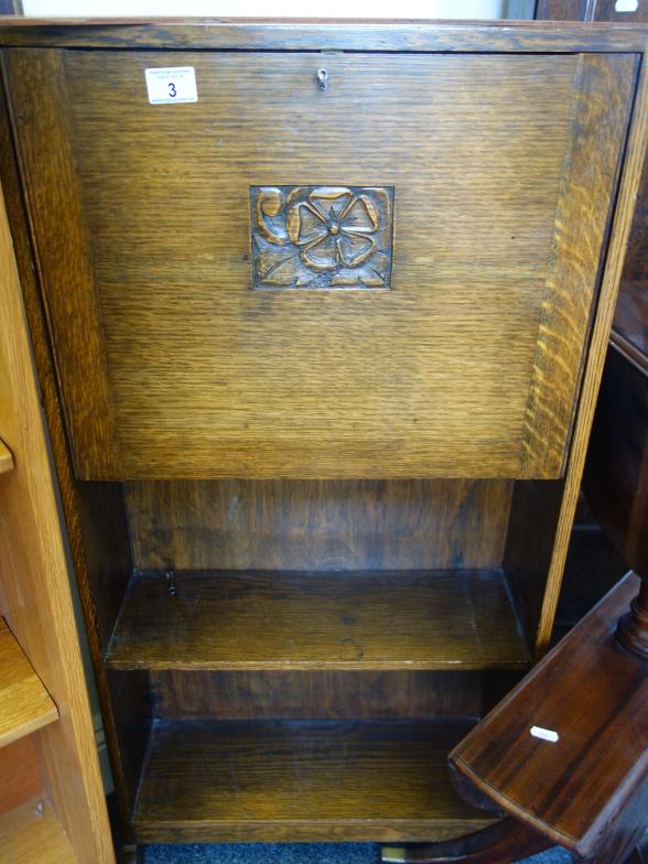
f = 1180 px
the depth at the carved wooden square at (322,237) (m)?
1.39 m
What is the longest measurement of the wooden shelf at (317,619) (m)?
0.61 m
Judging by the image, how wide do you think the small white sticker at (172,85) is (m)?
0.05 m
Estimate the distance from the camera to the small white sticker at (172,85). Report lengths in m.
1.32 m
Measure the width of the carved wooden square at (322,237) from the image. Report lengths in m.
0.17 m
